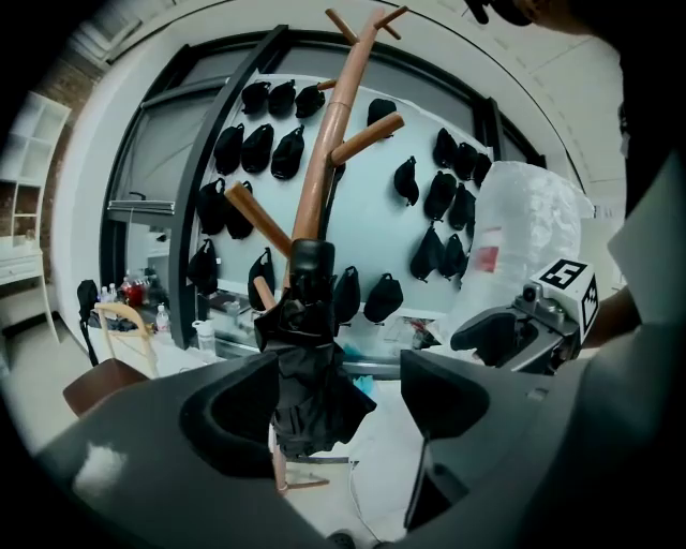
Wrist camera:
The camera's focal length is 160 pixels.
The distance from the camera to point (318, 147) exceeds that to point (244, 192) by 4.3 cm.
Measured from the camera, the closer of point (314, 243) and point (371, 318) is point (314, 243).
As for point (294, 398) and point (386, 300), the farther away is point (386, 300).
